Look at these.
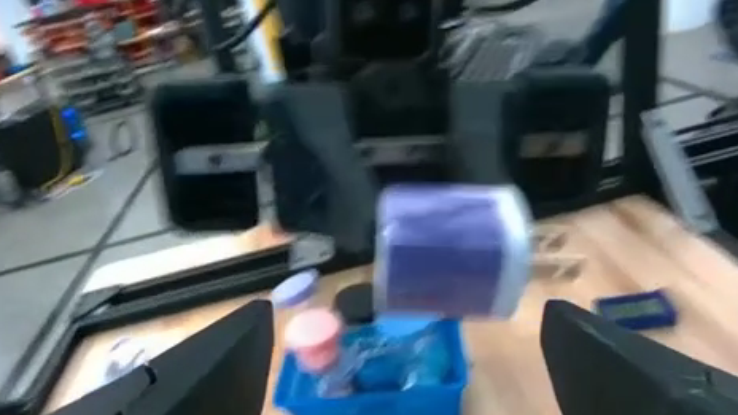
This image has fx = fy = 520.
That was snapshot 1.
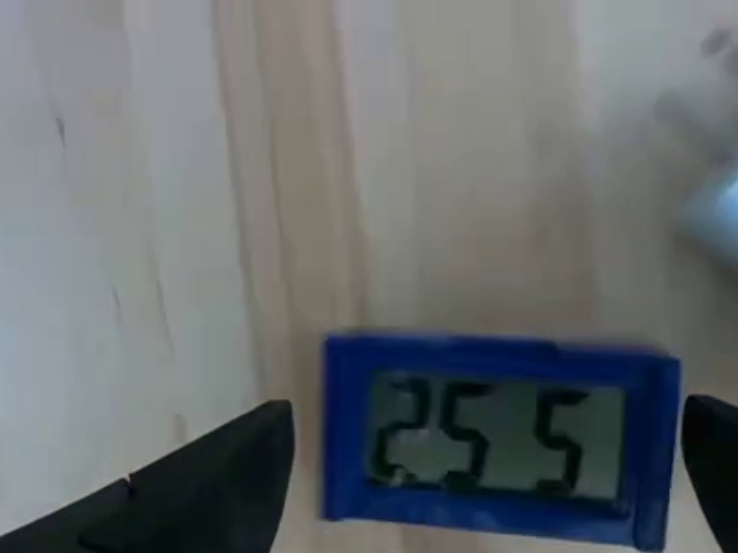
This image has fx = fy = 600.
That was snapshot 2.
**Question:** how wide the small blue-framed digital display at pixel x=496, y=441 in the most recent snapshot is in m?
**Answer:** 0.036

